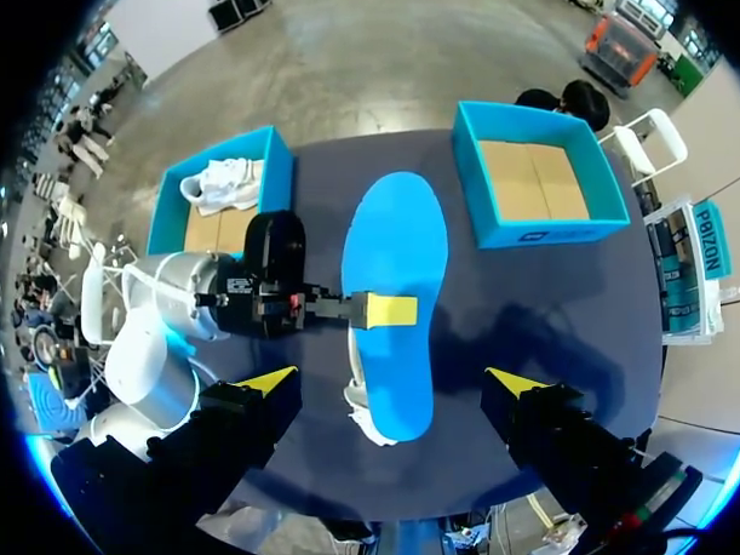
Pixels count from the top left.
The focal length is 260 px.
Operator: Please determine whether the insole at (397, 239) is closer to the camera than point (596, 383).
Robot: yes
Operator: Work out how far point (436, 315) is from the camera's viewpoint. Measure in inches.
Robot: 19.3 inches
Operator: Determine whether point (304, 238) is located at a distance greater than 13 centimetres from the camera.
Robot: yes
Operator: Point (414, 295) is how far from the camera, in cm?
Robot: 19.9 centimetres
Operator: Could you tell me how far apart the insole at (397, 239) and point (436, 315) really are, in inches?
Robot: 12.6 inches
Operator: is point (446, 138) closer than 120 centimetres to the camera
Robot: yes
